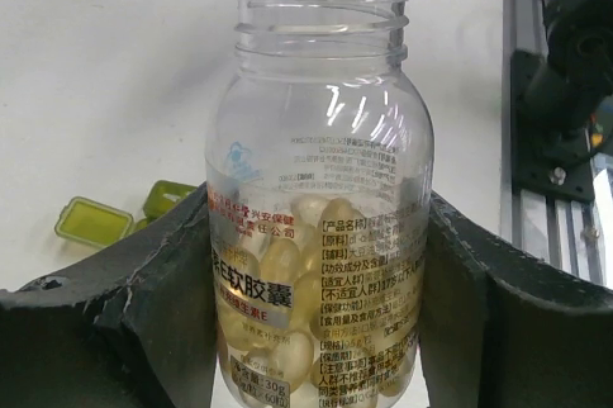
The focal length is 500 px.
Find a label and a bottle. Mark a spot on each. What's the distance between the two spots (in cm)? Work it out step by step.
Label: pixel (270, 390), depth ≈ 10.4 cm
Bottle: pixel (321, 141), depth ≈ 9.2 cm
Offset across the image ≈ 5.4 cm
Depth offset = 10.4 - 9.2 = 1.2 cm
Total distance = √(offset across the image² + depth offset²) = √(5.4² + 1.2²) = 5.5 cm
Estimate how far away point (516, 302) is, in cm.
6.2
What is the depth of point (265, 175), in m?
0.094
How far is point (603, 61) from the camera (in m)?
0.385
